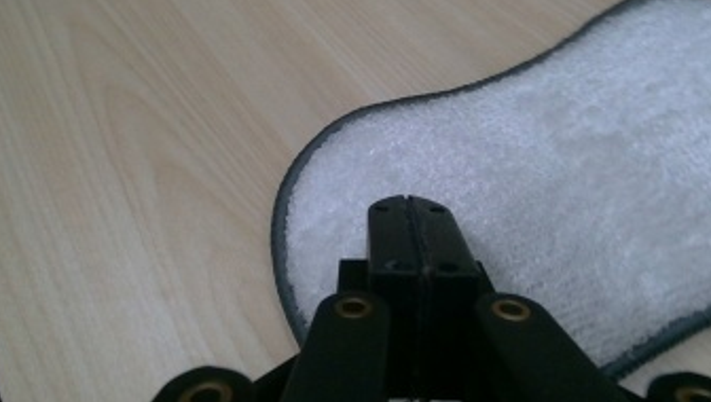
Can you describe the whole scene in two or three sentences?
A fluffy white piece of fabric with a dark grey edge and a curved outline lies on a pale wood-grain surface. A black gripper reaches in from the bottom of the view, its fingers closed together over the fabric.
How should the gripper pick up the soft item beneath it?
Open the fingers, lower them to the fabric, and pinch a fold or its edge gently before lifting.
If I'm looking through this camera, how far away is the cloth near (612, 168), in centimetres? Leave out the unit.
13.7
distance the spot at (468, 178) and the spot at (627, 98)
Use centimetres. Leave out the unit.
5.9
What distance separates the spot at (627, 98) from the camera, in centimetres? Leave out the unit.
14.6
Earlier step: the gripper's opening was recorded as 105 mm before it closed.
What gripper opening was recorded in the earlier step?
The recorded gripper opening was 105 mm.
How far apart, point to point, are the spot at (204, 254) and the cloth near (612, 168), in centimetres? Leave out the unit.
12.6
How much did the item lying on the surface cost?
Can't tell from the photo.
